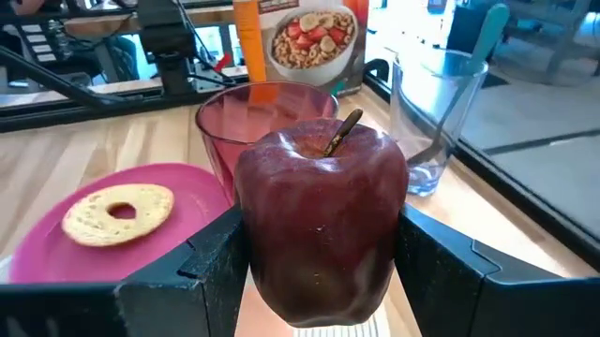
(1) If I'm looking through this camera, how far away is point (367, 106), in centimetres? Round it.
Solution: 55 centimetres
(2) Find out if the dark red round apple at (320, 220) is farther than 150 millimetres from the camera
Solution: no
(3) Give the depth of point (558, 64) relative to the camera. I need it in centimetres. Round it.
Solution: 259 centimetres
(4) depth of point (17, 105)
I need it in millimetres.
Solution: 566 millimetres
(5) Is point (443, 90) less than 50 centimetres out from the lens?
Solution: yes
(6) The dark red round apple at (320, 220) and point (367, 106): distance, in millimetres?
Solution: 501 millimetres
